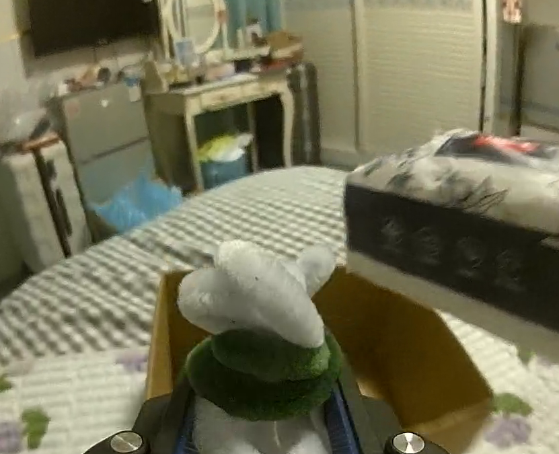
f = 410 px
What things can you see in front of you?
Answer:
I can see a white and green plush toy, an open cardboard box, a black and white package, a bed with a checkered cover, a dressing table with a mirror, a small grey fridge-like cabinet and some plastic bags.
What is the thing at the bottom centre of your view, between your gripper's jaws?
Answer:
It is a soft plush toy that is white with a green band around it.
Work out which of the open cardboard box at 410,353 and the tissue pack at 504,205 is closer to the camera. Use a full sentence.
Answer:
Out of the open cardboard box at 410,353 and the tissue pack at 504,205, closest to the camera is the tissue pack.
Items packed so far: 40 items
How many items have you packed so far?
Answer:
I have packed 40 items so far.
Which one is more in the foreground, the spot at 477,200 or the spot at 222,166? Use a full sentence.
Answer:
Comparing the spot at 477,200 with the spot at 222,166, the nearer to the camera is the spot at 477,200.
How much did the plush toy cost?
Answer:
I can't tell what the plush toy cost just from looking at it.
